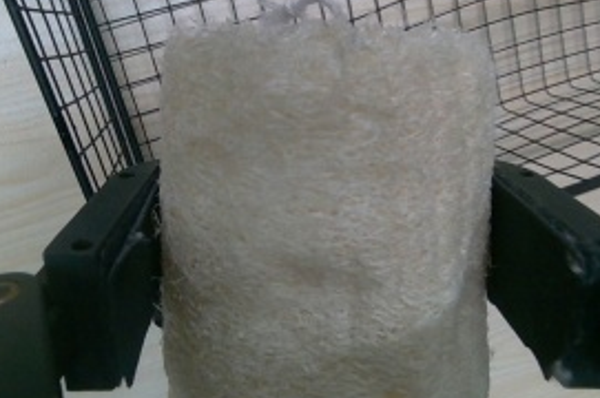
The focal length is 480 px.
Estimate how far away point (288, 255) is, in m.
0.073
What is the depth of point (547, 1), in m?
0.235
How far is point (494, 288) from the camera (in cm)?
8.8
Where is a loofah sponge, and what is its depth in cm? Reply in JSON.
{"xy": [328, 158], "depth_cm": 7.2}
